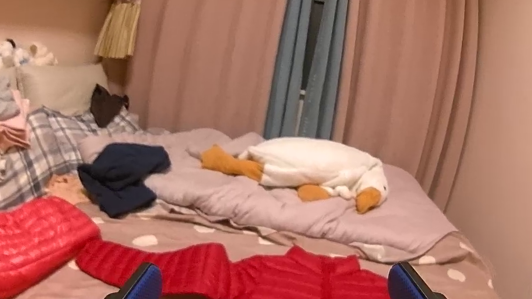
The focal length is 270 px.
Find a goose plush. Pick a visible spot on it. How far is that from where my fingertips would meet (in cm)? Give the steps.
Where the fingertips would meet: at (276, 257), depth ≈ 13.1 cm
Goose plush: at (322, 169), depth ≈ 94.0 cm
Ahead = object depth - fingertip depth = 94.0 - 13.1 = 80.9 cm
Right of the fingertips ≈ 16.0 cm
Down from the fingertips ≈ -9.6 cm
Distance = √(ahead² + right² + down²) = √(80.9² + 16.0² + (-9.6)²) = 83.0 cm
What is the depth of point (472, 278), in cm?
64.2
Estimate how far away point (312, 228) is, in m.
0.761
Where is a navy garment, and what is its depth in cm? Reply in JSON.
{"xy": [114, 179], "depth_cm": 77.3}
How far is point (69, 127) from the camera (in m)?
0.931
